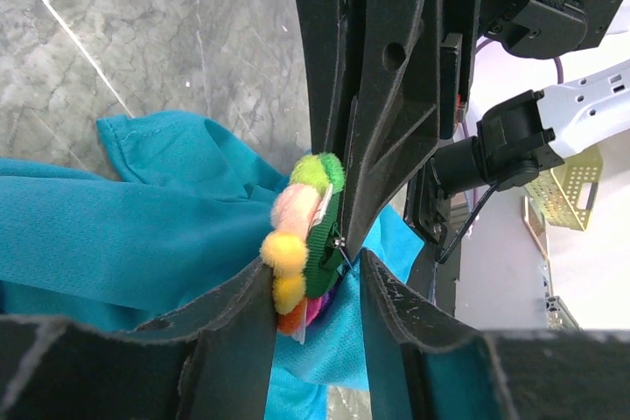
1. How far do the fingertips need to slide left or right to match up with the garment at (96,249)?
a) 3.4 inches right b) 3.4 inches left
b
